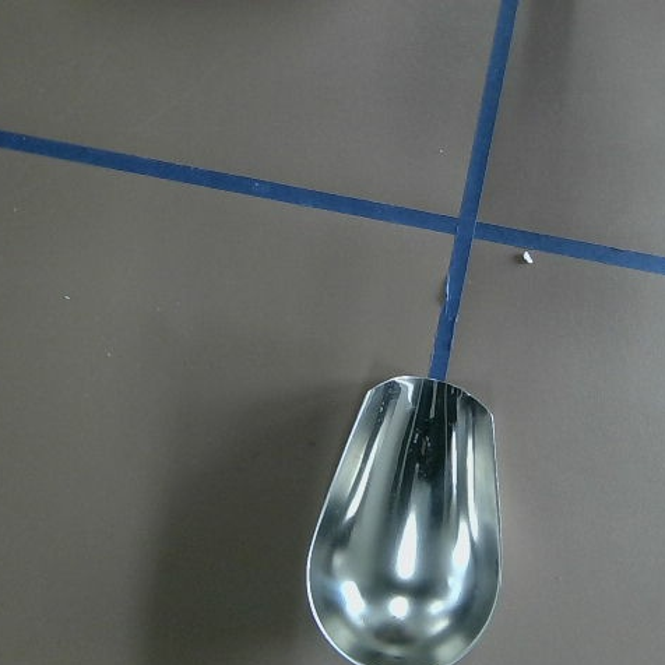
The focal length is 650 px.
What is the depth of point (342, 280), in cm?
37.0
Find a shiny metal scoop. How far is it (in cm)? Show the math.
Position in the image: (403, 572)
Endpoints: (317, 523), (499, 523)
Span in the image = 499 − 317 = 182 px
Real span ≈ 9.7 cm
Depth = focal length × real span ÷ span in the image = 650 × 9.7 ÷ 182 = 34.6 cm
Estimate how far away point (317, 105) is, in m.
0.374
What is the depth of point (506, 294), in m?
0.371
